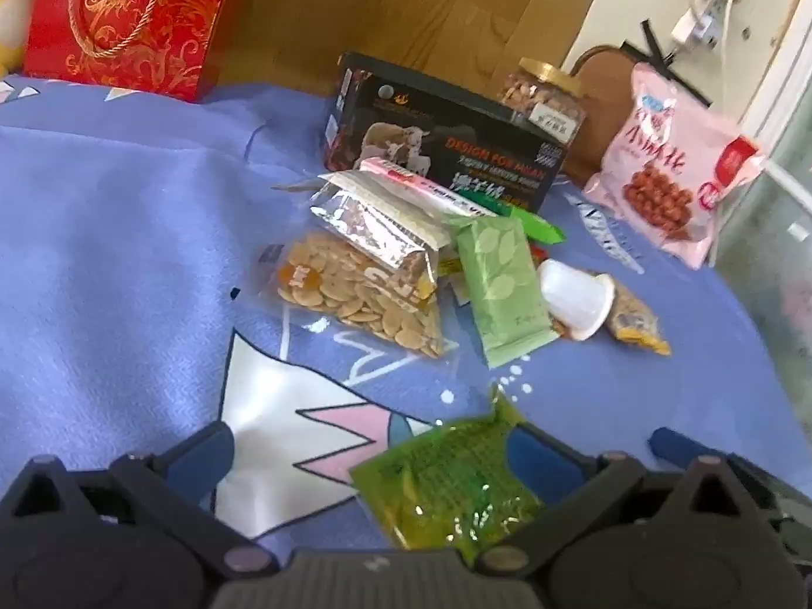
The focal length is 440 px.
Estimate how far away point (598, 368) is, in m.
0.259
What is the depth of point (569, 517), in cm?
6.9
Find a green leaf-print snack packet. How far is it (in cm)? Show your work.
Pixel: (510, 311)
Edges: (480, 217), (524, 354)
Size in the image = sqrt((524 - 480)^2 + (354 - 217)^2) = 144 px
True size ≈ 8.0 cm
Depth = focal length * true size / size in the image = 440 * 8.0 / 144 = 24.4 cm
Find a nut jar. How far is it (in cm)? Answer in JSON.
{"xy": [539, 91], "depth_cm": 42.9}
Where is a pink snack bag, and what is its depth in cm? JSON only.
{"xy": [676, 157], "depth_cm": 46.3}
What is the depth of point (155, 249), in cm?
19.6
